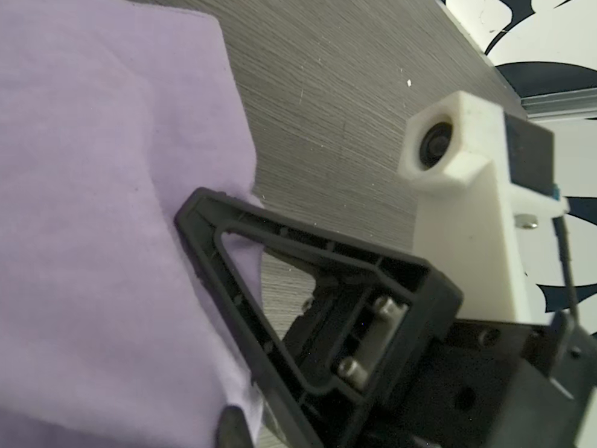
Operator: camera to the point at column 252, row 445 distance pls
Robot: From the viewpoint of this photo, the point at column 252, row 445 is 0.082m away.
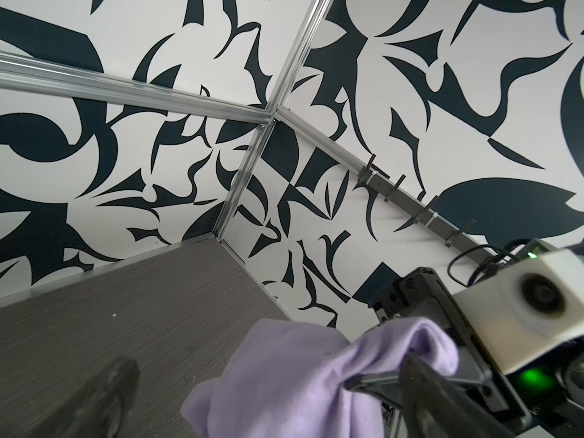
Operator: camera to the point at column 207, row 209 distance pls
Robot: From the viewpoint of this photo, the point at column 207, row 209 is 0.863m away.
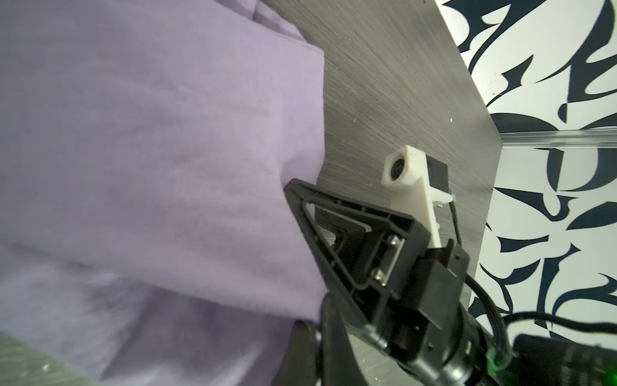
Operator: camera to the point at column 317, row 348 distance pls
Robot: From the viewpoint of this photo, the point at column 317, row 348 is 0.068m away.
